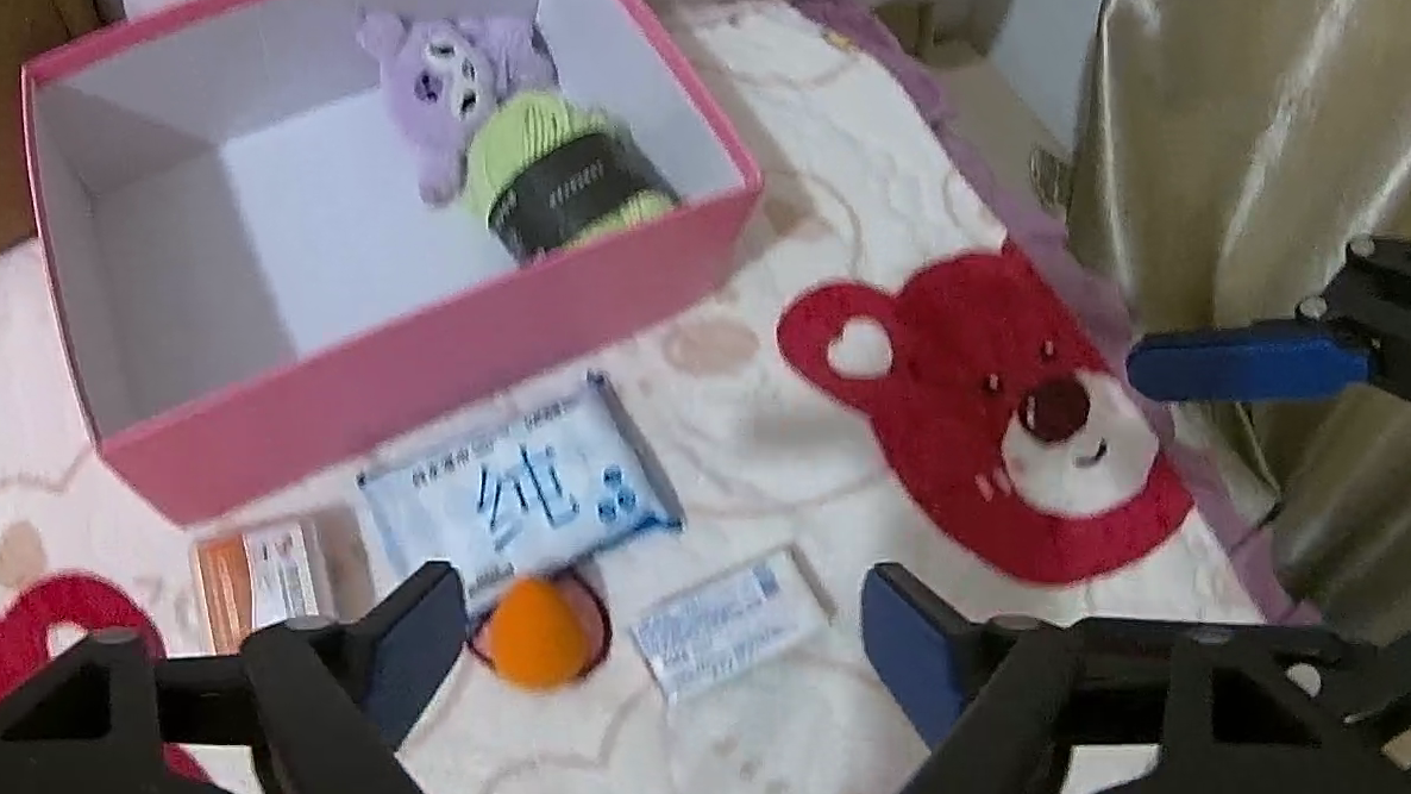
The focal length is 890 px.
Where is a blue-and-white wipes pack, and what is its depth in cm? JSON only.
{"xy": [521, 499], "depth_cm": 39.0}
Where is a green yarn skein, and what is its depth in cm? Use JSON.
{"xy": [568, 173], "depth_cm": 39.7}
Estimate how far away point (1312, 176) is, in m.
0.625
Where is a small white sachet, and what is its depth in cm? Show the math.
Location: (731, 620)
Endpoints: (708, 578), (750, 670)
Size in pixels = sqrt((750 - 708)^2 + (670 - 578)^2) = 101 px
Real size ≈ 4.5 cm
Distance = focal length * real size / size in pixels = 890 * 4.5 / 101 = 39.7 cm
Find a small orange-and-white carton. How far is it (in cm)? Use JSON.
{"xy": [276, 577], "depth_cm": 34.6}
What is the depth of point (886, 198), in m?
0.512
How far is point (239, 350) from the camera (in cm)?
40.4
